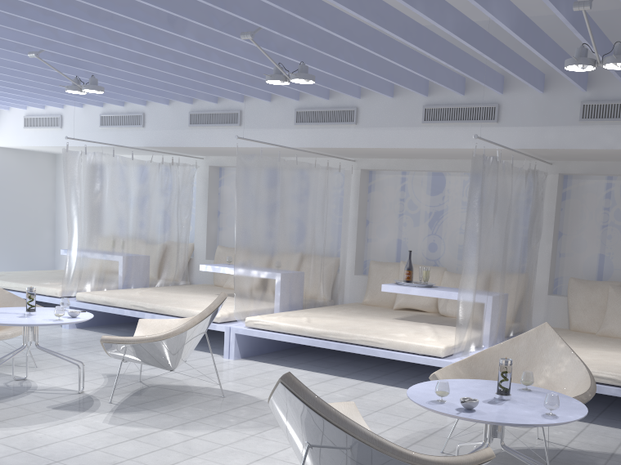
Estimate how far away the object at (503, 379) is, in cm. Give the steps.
Endpoints: (506, 358), (503, 396)
Real size ≈ 17.9 cm
Size in the image = √((506 - 503)² + (396 - 358)²) = 38 px
Focal length ≈ 730 px
Distance = focal length × real size / size in the image = 730 × 17.9 / 38 = 343.9 cm
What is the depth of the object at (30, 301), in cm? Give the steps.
Endpoints: (31, 286), (31, 312)
Real size ≈ 18.1 cm
Size in the image = 312 - 286 = 26 px
Distance = focal length × real size / size in the image = 730 × 18.1 / 26 = 508.2 cm
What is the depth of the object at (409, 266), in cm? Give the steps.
Endpoints: (409, 250), (408, 283)
Real size ≈ 30.3 cm
Size in the image = √((409 - 408)² + (283 - 250)²) = 33 px
Distance = focal length × real size / size in the image = 730 × 30.3 / 33 = 670.3 cm
